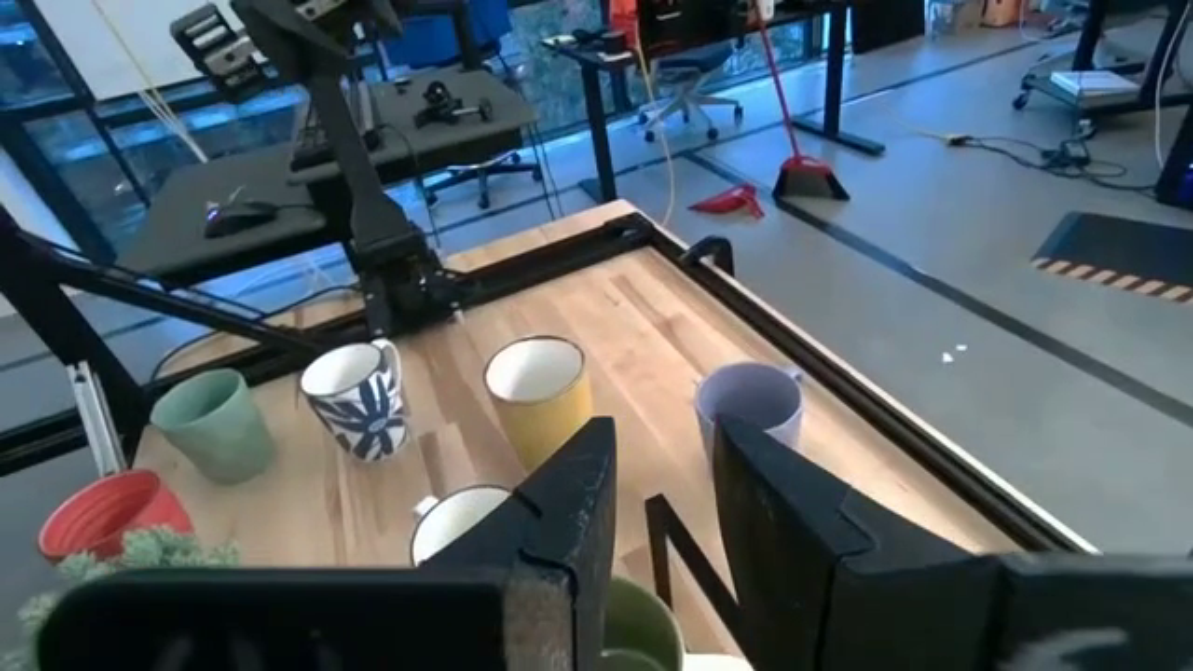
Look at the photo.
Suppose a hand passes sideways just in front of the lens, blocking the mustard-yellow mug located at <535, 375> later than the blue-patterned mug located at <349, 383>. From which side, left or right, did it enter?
left

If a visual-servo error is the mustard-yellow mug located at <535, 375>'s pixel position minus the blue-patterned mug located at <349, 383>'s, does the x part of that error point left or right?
right

